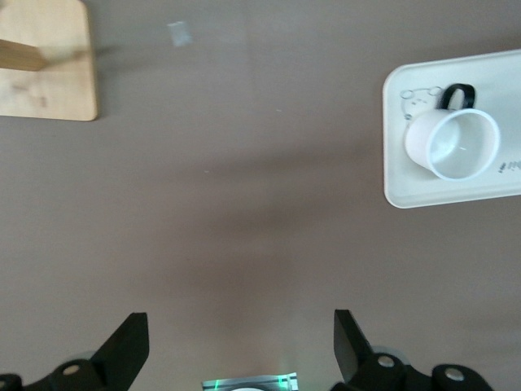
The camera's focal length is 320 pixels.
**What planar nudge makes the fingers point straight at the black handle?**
Shift 11.0 inches right and 7.0 inches up.

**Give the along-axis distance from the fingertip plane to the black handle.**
Roughly 10.2 inches.

